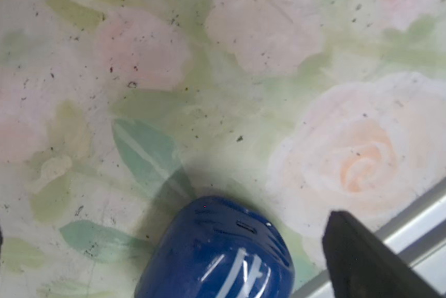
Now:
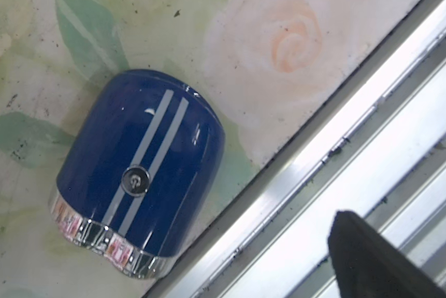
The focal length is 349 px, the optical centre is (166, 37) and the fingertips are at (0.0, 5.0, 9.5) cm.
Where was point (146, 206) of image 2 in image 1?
out of view
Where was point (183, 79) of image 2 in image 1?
[246, 197]
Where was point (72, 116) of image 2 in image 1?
[138, 225]
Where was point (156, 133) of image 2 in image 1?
[230, 290]
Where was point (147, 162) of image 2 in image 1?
out of view
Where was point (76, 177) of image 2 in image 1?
out of view
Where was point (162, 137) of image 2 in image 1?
[236, 293]
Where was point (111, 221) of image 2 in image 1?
out of view
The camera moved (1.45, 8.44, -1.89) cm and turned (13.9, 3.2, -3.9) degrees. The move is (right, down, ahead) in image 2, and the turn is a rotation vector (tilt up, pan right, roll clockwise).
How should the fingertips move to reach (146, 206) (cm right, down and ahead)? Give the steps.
Match in image 1: out of view, so can't triangulate
Depth by eye ≈ 12.1 cm
Right of the camera ≈ -0.7 cm
Down from the camera ≈ 5.5 cm
Offset = (right, down, depth) − fingertips = (-0.7, 5.5, 12.1) − (0.0, 5.0, 9.5) = (-0.7, 0.5, 2.6) cm
Between the fingers? no
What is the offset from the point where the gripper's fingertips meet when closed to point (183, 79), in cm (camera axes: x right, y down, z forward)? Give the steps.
Match in image 1: (246, 197)
Lens distortion: small
Without the rotation = (246, 197) rotated by (-13.9, -3.2, 3.9) degrees = (221, 318)
Parallax in y = 318 − 79 = 239 px
Pixels from centre = 318 − 37 = 281 px
Depth = (focal length × move down − pixels from centre × move ahead) ÷ parallax = (349 × 8.44 − 281 × (-1.89)) ÷ 239 = (2945.56 − (-531.09)) ÷ 239 = 3476.65 ÷ 239 = 14.5 cm
Right of the camera ≈ 0.7 cm
Down from the camera ≈ 1.6 cm
Offset = (right, down, depth) − fingertips = (0.7, 1.6, 14.5) − (0.0, 5.0, 9.5) = (0.7, -3.4, 5.0) cm
Between the fingers? no
